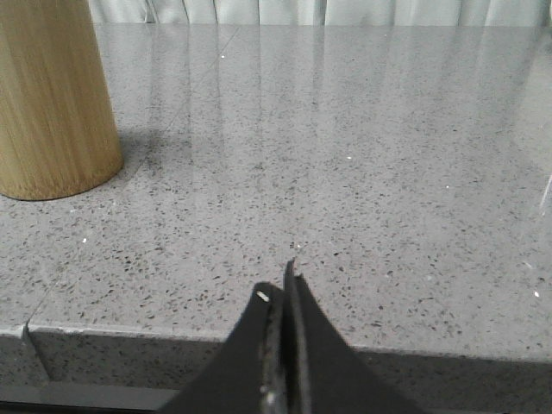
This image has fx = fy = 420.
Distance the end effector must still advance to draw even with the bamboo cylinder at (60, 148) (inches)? That'd be 5.8 in.
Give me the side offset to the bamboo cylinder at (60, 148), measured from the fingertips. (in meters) Close to 0.129 m left.
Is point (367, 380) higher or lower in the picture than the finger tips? Point (367, 380) is lower in the picture.
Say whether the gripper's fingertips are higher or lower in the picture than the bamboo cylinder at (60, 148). In the picture, the gripper's fingertips appear lower than the bamboo cylinder at (60, 148).
